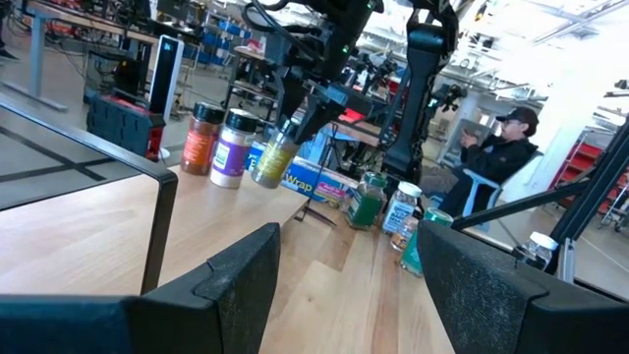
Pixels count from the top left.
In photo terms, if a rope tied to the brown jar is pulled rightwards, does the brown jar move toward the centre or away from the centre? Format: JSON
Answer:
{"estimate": "toward the centre"}
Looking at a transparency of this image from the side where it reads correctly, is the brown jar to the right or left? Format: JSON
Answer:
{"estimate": "left"}
